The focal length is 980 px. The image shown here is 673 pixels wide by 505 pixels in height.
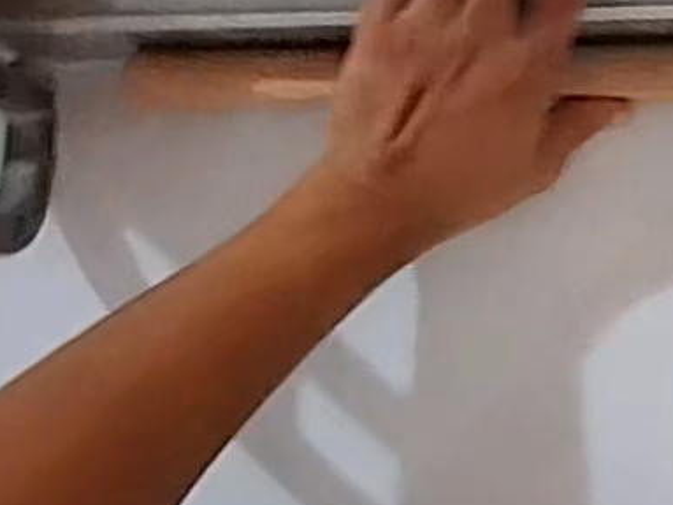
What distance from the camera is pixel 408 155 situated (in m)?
0.390

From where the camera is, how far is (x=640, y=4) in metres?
0.395

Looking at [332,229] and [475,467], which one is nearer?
[332,229]

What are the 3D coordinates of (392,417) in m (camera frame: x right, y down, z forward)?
(0.027, 0.077, 0.461)

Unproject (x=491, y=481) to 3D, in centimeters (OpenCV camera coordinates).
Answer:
(7.3, 10.9, 46.0)

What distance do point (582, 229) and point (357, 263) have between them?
0.123 metres

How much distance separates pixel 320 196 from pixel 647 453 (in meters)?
0.199

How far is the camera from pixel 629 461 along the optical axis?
0.447 metres

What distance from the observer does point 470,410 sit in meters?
0.461

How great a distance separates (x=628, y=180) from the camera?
0.440m

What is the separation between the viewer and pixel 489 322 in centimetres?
45.7

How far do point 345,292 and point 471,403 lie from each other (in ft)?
0.369

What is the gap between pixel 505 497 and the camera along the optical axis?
1.506ft

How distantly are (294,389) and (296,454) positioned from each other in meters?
0.032

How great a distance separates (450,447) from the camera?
46.2cm

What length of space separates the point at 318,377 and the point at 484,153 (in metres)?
0.135

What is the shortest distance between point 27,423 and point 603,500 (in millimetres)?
264

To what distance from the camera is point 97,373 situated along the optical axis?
1.064 ft

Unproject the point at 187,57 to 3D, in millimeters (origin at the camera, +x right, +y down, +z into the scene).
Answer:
(-61, -84, 459)

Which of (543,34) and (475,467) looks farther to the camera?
(475,467)
